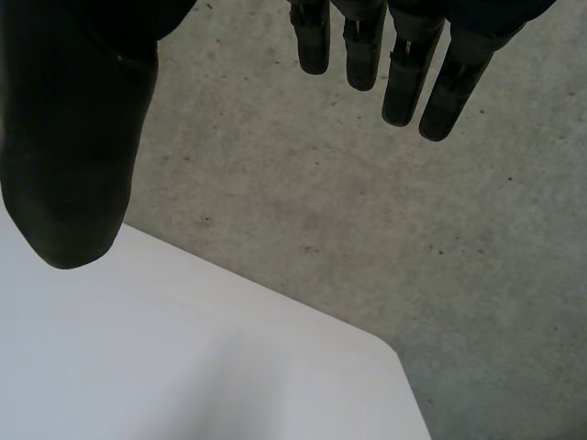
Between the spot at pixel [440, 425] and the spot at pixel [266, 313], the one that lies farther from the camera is the spot at pixel [440, 425].
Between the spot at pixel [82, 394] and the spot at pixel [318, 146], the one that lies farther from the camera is the spot at pixel [318, 146].
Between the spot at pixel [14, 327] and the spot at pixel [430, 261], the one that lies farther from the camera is the spot at pixel [430, 261].
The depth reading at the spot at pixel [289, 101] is 636 mm.
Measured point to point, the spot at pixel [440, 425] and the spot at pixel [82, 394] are 734 mm apart.
